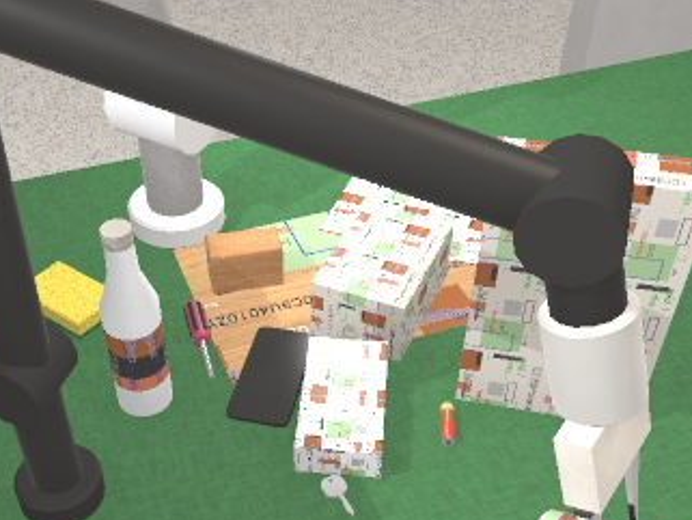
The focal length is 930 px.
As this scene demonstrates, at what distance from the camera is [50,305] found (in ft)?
3.552

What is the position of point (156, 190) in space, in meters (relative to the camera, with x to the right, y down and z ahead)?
(-0.243, -0.088, 1.188)

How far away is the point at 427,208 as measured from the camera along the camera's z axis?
1.296 metres

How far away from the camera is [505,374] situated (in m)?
0.983

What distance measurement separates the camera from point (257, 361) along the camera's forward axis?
1043 mm

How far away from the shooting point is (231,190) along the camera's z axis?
4.336 feet

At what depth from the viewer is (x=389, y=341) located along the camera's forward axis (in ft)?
3.438

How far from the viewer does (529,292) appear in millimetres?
910

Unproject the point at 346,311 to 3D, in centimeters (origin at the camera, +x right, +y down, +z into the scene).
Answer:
(0.0, 5.9, 104.7)

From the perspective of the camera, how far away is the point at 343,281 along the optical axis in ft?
3.423

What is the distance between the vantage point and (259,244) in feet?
3.703

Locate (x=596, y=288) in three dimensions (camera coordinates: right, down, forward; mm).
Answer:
(152, 18, 575)

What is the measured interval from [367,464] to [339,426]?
0.048m
